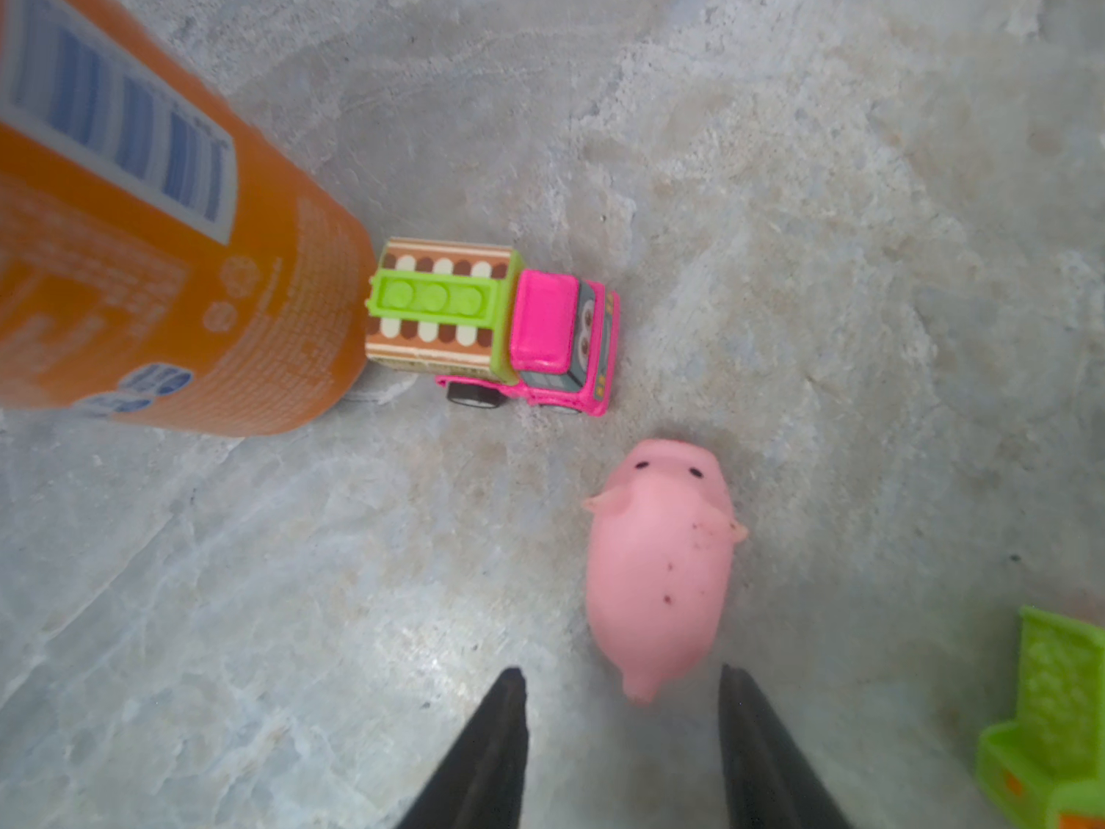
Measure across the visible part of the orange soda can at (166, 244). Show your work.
Real size ≈ 6.3 cm
Endpoints: (166, 52), (166, 427)
Size in the image = 427 − 52 = 375 px
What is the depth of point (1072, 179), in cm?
12.4
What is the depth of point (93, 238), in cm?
6.8
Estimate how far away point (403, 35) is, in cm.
15.0
